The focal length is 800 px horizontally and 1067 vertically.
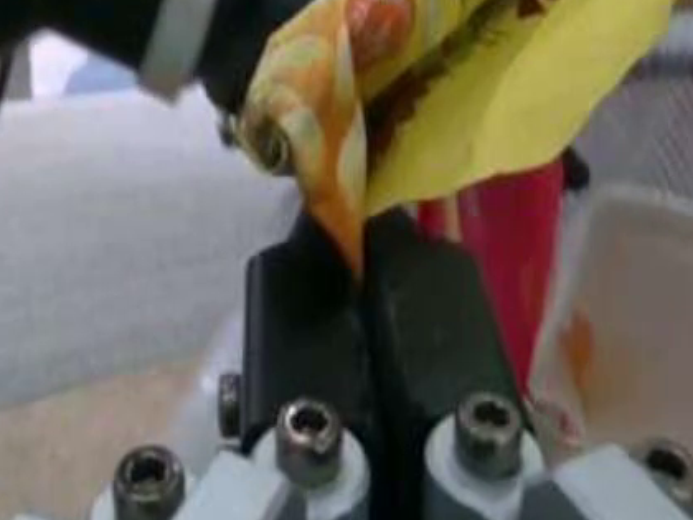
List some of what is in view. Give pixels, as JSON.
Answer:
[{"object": "yellow crumpled wrapper", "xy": [487, 47]}]

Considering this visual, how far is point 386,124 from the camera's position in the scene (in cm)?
13.5

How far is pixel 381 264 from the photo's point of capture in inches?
4.88

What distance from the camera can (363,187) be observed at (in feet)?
0.404

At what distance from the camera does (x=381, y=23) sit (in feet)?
0.421
